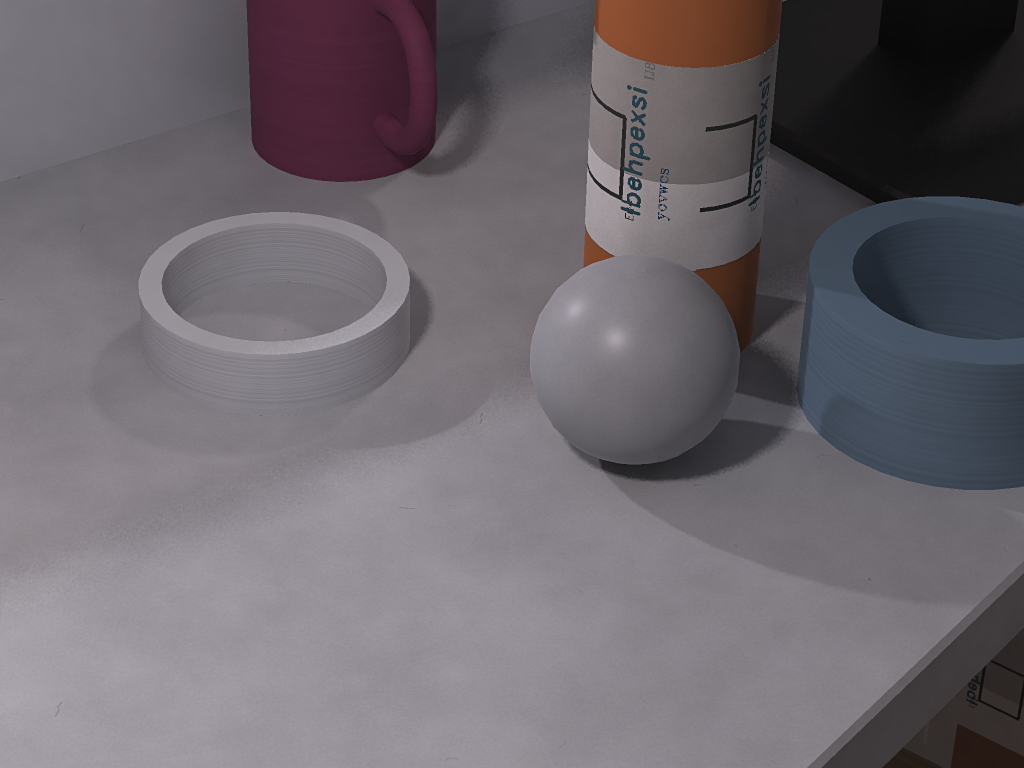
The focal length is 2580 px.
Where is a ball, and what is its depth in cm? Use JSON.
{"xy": [635, 359], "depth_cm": 78.6}
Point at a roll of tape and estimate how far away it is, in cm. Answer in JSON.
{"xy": [276, 364], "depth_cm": 83.6}
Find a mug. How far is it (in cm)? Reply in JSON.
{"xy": [342, 85], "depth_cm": 95.4}
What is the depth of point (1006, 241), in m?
0.870
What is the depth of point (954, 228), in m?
0.872
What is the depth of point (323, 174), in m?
0.976
